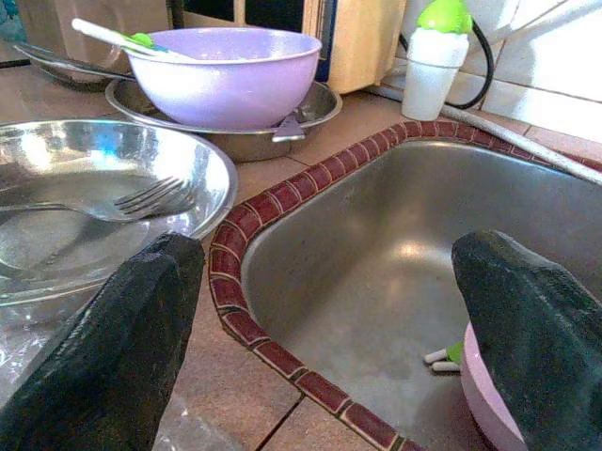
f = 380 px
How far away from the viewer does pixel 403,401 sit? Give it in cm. 30.2
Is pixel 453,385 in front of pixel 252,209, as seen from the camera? no
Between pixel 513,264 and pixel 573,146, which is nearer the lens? pixel 513,264
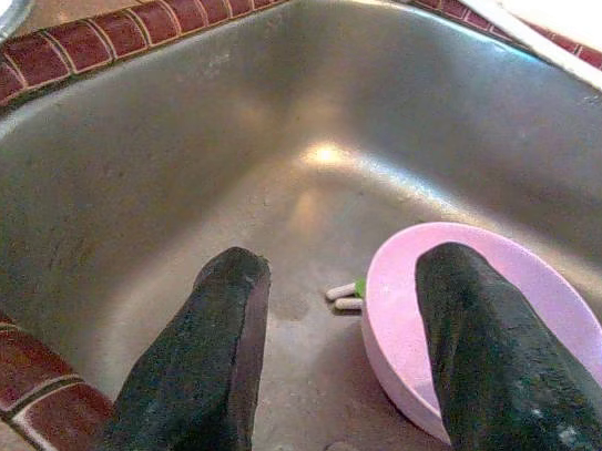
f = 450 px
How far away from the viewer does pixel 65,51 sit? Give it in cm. 16.9
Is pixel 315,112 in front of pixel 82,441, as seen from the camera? no
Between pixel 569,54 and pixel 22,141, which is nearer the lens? pixel 22,141
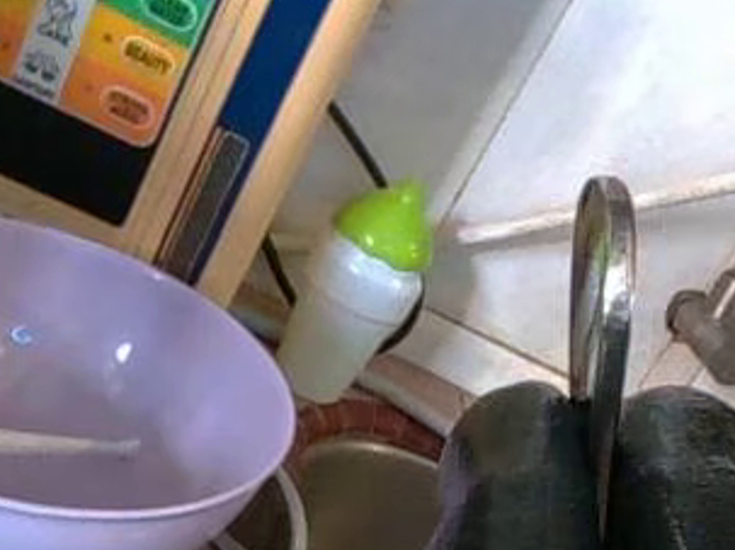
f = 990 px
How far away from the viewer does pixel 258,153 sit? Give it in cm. 37.3
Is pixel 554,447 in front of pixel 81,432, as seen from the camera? yes
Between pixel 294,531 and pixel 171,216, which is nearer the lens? pixel 294,531
